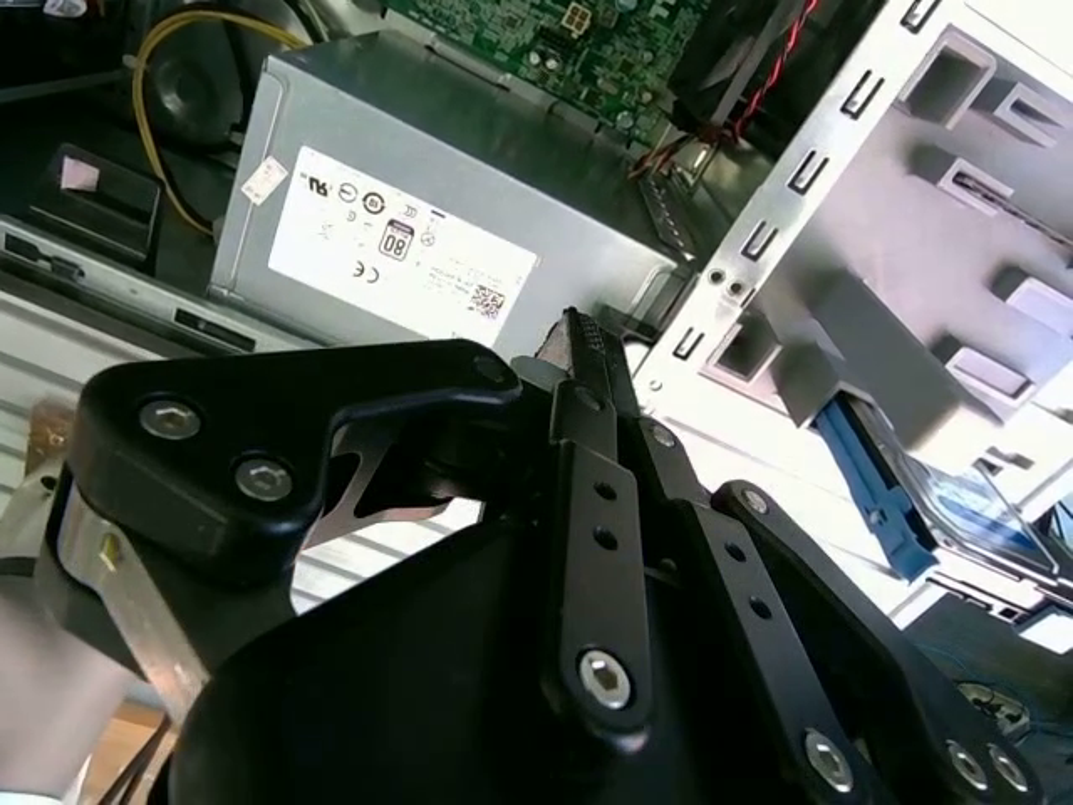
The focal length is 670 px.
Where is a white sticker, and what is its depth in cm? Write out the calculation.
Pixel: (362, 242)
Edge pixels: (286, 206), (508, 310)
Span in the image = sqrt((508 - 286)^2 + (310 - 206)^2) = 245 px
Physical span: about 7.6 cm
Distance = focal length * physical span / span in the image = 670 * 7.6 / 245 = 20.8 cm
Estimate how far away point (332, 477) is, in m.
0.097
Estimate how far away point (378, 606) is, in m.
0.071
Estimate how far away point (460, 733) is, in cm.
6.2
